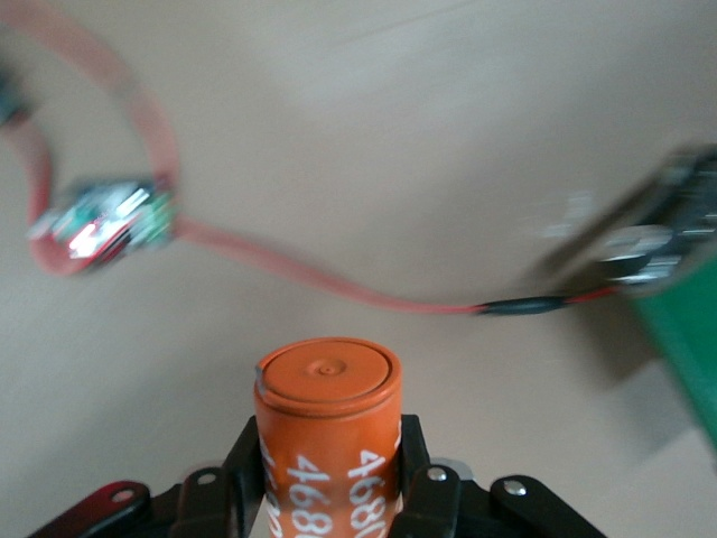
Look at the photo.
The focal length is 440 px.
Question: Check whether the spot at pixel (299, 467) lies at a greater depth than the spot at pixel (296, 99).
Answer: No.

Question: need distance the spot at pixel (173, 328) to the spot at pixel (299, 467)
[centimetres] A rough figure will do.
Answer: Approx. 17 cm.

Question: How far apart are the spot at pixel (576, 340) and the spot at pixel (607, 206) in real space, point to point? [centimetres] A rough figure will do.
Answer: Approx. 9 cm.

